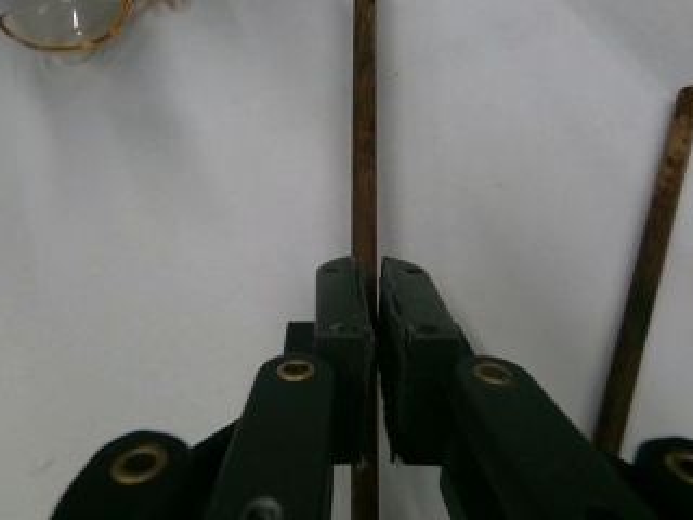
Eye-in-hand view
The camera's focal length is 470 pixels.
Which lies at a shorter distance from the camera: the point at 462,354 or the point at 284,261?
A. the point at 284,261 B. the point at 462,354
B
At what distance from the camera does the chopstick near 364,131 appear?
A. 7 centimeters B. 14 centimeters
B
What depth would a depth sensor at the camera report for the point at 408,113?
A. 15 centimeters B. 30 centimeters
A
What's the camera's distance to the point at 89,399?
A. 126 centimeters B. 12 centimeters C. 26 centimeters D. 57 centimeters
B
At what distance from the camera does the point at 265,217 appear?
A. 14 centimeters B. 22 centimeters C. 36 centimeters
A
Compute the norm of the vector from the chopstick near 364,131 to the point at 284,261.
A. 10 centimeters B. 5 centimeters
B
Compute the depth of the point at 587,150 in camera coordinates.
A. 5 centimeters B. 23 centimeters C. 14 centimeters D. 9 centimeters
C
